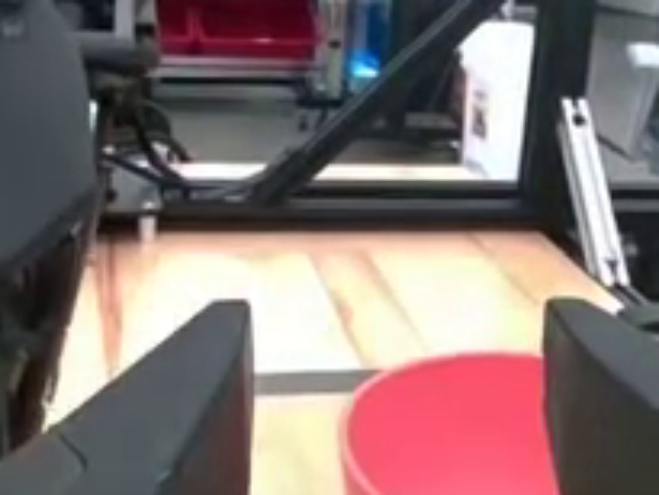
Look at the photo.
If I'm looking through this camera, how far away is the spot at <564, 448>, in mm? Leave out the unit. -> 100
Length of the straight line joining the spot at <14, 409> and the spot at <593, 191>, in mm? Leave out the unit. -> 576
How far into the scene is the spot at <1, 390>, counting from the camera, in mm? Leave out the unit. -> 259
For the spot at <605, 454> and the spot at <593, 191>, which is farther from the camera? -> spot at <593, 191>
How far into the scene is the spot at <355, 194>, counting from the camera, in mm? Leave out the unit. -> 831
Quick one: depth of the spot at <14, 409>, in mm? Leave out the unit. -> 273
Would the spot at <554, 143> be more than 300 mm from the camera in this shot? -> Yes.
